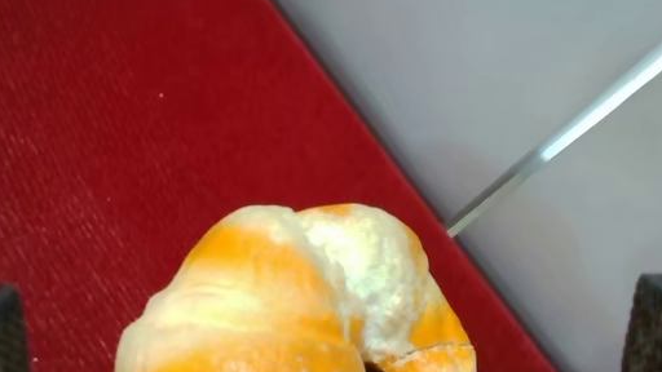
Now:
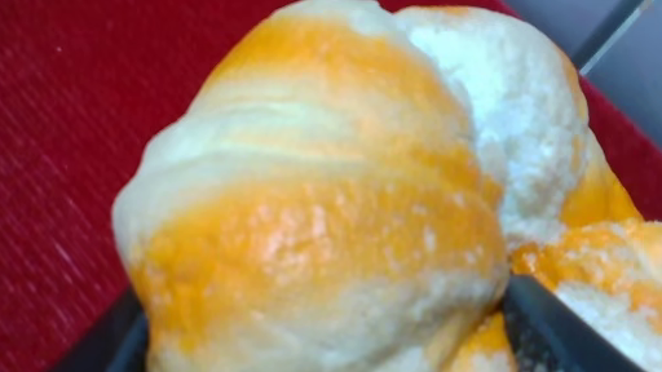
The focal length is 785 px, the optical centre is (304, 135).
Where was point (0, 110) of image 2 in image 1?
[68, 240]
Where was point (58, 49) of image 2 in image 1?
[108, 199]
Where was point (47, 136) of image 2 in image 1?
[96, 259]
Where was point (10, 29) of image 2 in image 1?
[77, 181]
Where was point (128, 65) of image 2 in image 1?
[152, 212]
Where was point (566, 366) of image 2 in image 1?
on the gripper
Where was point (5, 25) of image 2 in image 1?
[74, 178]
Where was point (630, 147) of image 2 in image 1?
[477, 294]
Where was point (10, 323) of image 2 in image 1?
out of view
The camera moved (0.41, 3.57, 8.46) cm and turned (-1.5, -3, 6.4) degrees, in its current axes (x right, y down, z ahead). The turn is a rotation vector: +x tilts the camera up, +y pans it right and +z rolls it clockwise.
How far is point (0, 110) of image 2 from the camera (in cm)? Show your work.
Same point in image 1: (68, 240)
Lens distortion: small
Corrected for the turn = (68, 240) rotated by (1.5, 3, -6.4) degrees = (125, 241)
Disparity in y = 241 − 110 = 131 px
Pixels from centre = 241 − 135 = 106 px
Depth = (focal length × move down − pixels from centre × move ahead) ÷ disparity = (785 × 3.57 − 106 × 8.46) ÷ 131 = (2802.45 − 896.76) ÷ 131 = 1905.69 ÷ 131 = 14.5 cm
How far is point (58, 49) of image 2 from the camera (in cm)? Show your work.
Same point in image 1: (108, 199)
Lens distortion: small
Corrected for the turn = (108, 199) rotated by (1.5, 3, -6.4) degrees = (158, 197)
Disparity in y = 197 − 49 = 148 px
Pixels from centre = 197 − 135 = 62 px
Depth = (focal length × move down − pixels from centre × move ahead) ÷ disparity = (785 × 3.57 − 62 × 8.46) ÷ 148 = (2802.45 − 524.52) ÷ 148 = 2277.93 ÷ 148 = 15.4 cm
